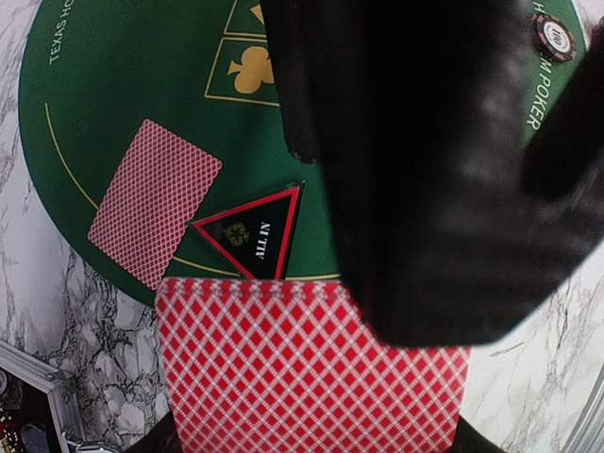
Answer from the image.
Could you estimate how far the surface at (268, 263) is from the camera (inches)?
6.5 in.
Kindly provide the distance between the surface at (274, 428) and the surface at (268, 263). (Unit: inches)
4.3 in.
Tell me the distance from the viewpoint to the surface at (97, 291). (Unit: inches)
7.1 in.
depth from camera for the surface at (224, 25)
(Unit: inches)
6.7 in.
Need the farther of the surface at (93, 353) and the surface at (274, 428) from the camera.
The surface at (93, 353).
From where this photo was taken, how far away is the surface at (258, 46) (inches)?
6.7 in.
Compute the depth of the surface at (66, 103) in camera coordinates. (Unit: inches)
6.9 in.
